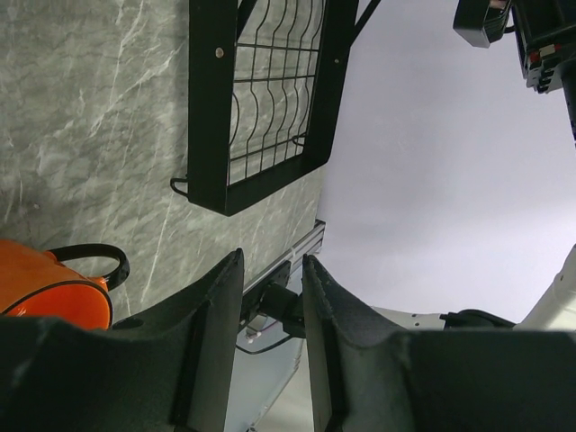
Operator: Guess how far the orange cup at pixel (39,287) is from the lens. (in inches) Format: JSON
Robot: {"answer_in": 7.8}
Operator: Where is the orange cup at pixel (39,287) left-right relative to the gripper fingers, and how far (inches)? Format: JSON Use signs: + is right.
Robot: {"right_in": -5.4}
